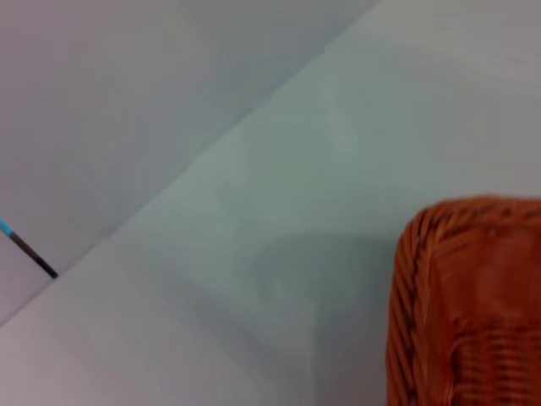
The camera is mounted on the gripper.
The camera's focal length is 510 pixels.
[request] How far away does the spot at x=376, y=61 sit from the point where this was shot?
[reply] 430 millimeters
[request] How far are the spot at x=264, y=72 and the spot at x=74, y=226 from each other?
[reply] 172 millimeters
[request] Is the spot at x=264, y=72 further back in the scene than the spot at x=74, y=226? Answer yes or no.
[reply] yes
